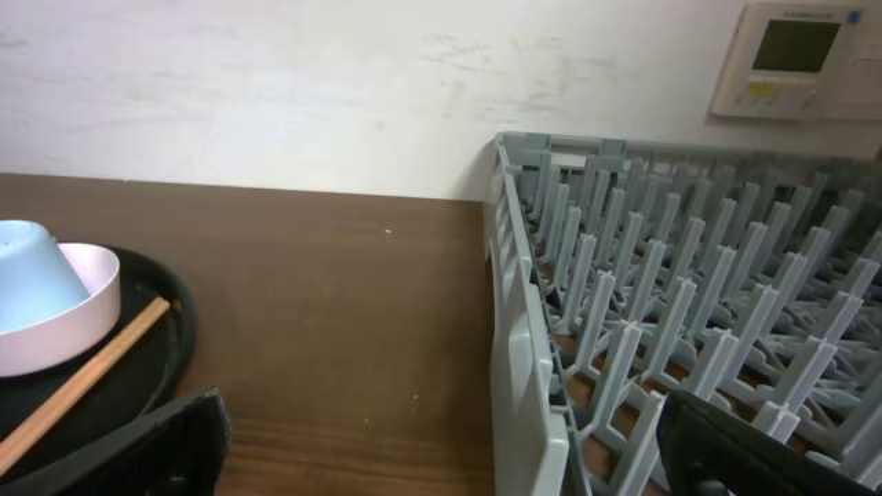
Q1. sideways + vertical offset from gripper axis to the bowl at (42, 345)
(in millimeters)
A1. The sideways and vertical offset from the gripper's axis to the bowl at (42, 345) is 265 mm to the left and 112 mm down.

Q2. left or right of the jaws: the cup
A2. In the photo, the cup is found to the left of the gripper.

